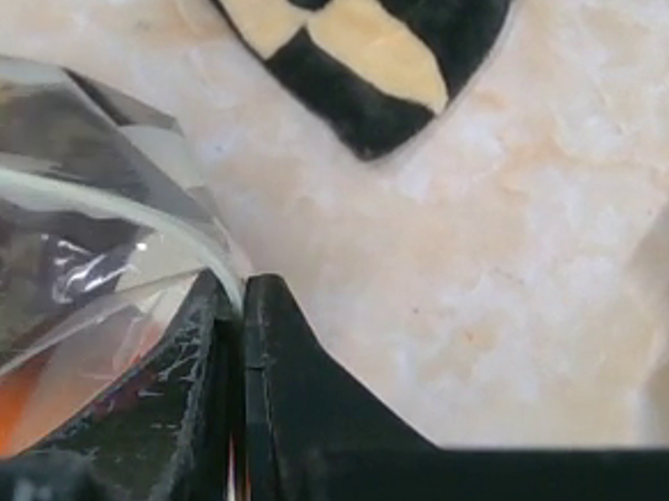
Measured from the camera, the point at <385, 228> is 36.9 cm away.
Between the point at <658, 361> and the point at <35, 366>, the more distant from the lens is the point at <658, 361>.
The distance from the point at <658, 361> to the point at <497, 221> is 8.2 cm.
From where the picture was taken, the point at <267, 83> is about 38.0 cm away.
